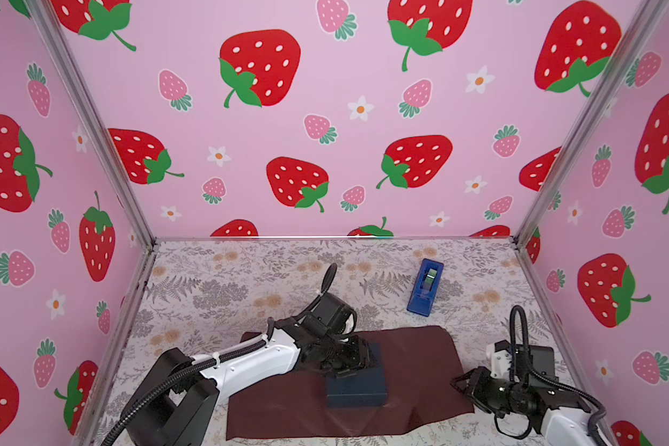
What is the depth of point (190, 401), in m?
0.461
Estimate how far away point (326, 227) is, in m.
1.247
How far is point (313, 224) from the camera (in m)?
1.241
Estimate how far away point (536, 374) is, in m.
0.673
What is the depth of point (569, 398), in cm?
61.4
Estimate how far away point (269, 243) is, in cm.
123.4
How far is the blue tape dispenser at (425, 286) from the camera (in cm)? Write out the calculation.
Opposite edges: (417, 314), (433, 259)
True span ≈ 16.5 cm
Span in the image = √((433 - 417)² + (314 - 259)²) = 57 px
Focal length ≈ 390 px
Depth = focal length × true span / span in the image = 390 × 16.5 / 57 = 112.9 cm
